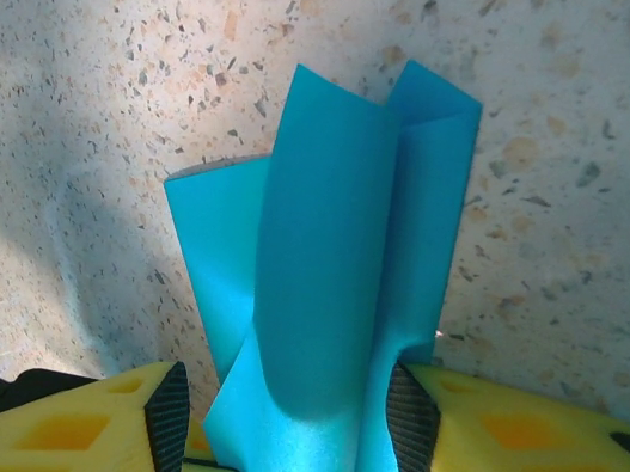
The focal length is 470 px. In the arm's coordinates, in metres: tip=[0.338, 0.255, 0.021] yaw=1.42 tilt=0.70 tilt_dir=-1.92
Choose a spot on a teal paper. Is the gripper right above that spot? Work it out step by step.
Teal paper: at (338, 299)
Spot straight below the gripper: (290, 385)
Gap right in the picture ≈ 0.011 m
Gap up in the picture ≈ 0.023 m
Picture right, in the arm's axes = (cos(yaw), sin(yaw)) = (cos(1.42), sin(1.42)) = (0.150, 0.989)
Picture up, in the arm's axes = (-sin(yaw), cos(yaw)) = (-0.989, 0.150)
Move = gap right · picture right + gap up · picture up = 0.011 · (0.150, 0.989) + 0.023 · (-0.989, 0.150) = (-0.021, 0.014) m
Target = tip + move = (0.338, 0.255) + (-0.021, 0.014) = (0.317, 0.269) m
Distance to move = √((-0.021)² + 0.014²) = 0.025 m
Lined up (within 0.02 m)? 0.025 ≥ 0.02, so no
